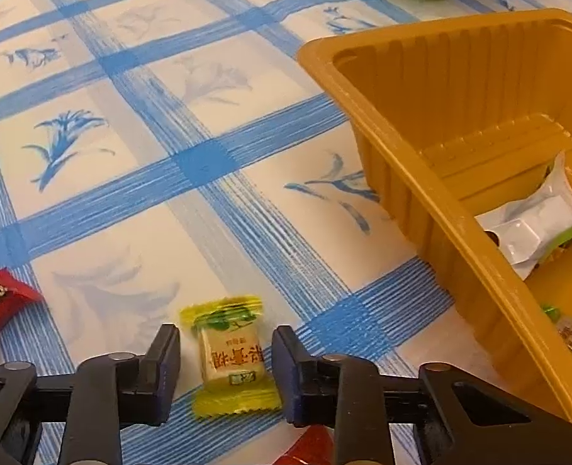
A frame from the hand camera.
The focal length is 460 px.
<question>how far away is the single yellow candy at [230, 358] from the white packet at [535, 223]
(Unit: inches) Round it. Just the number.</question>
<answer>6</answer>
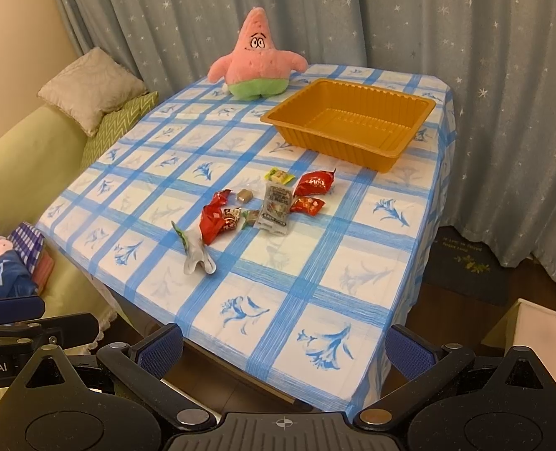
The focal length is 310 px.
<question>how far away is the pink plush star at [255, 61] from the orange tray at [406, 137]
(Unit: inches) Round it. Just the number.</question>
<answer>17</answer>
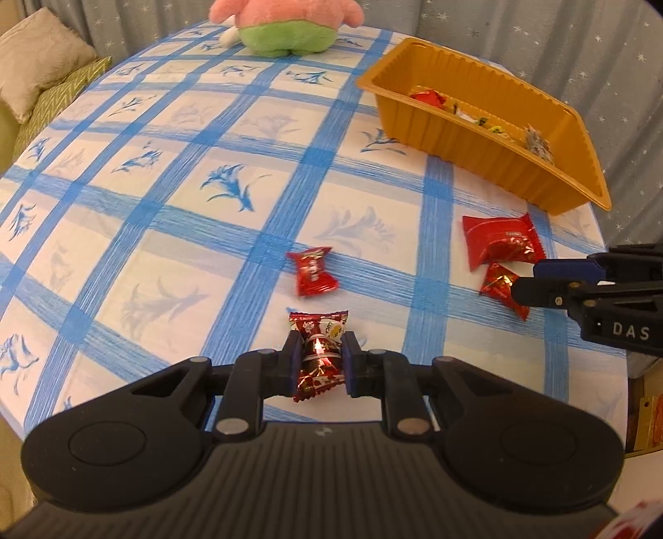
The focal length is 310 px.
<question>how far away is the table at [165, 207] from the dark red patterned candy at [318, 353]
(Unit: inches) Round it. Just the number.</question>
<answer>7</answer>
